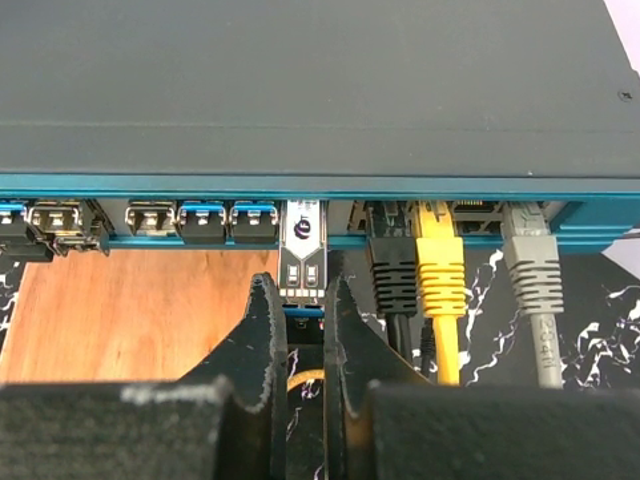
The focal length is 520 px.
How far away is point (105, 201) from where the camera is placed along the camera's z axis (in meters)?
0.150

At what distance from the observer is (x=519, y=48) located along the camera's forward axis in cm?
16.8

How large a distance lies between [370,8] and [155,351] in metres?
0.337

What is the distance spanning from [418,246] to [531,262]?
0.108ft

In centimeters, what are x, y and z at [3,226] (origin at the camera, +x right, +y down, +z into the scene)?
(-8.7, -0.4, 14.2)

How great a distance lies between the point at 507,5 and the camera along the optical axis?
177 millimetres

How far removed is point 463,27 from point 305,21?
0.053 meters

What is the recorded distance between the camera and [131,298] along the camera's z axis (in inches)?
17.25

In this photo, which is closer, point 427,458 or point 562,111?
point 427,458

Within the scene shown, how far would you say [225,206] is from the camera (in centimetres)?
14.7

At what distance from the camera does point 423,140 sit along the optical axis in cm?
15.0

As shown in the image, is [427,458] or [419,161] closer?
[427,458]

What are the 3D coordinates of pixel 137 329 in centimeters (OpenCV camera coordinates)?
(-15.0, 7.3, 42.8)

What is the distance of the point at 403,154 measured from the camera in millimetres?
148

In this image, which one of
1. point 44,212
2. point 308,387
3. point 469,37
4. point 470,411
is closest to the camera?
point 470,411

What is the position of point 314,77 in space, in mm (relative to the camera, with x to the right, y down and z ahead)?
(-2, -50, 158)

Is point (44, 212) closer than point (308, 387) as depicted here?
Yes

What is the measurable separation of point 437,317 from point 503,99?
70 millimetres

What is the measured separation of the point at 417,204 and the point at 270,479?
0.091 m

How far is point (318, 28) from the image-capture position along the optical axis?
0.167 m

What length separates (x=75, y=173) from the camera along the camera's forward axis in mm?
139

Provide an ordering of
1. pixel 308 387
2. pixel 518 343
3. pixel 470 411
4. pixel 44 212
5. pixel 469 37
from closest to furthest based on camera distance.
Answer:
pixel 470 411 → pixel 44 212 → pixel 469 37 → pixel 308 387 → pixel 518 343

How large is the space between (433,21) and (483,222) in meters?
0.069
